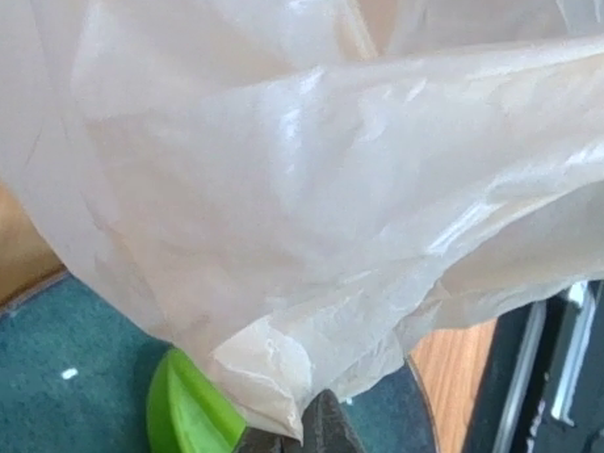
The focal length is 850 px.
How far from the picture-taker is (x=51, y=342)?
25.9 cm

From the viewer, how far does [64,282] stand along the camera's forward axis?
0.837ft

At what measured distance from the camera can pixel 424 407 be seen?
0.325 metres

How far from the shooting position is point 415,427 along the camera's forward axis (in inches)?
12.82

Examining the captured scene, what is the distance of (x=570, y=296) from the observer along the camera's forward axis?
402 mm

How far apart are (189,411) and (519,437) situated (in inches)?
7.76

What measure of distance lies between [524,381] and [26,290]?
247mm

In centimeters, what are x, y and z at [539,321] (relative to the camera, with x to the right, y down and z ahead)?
(11.4, 4.6, 40.8)

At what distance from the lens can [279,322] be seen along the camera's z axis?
4.24 inches

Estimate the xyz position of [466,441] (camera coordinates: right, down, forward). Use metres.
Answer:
(0.077, 0.100, 0.390)

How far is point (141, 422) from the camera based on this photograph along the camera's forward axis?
28.3 centimetres

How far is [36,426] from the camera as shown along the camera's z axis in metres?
0.262

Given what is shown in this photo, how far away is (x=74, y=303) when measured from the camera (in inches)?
10.23

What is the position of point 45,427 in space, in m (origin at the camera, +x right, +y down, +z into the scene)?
(-0.081, 0.064, 0.265)
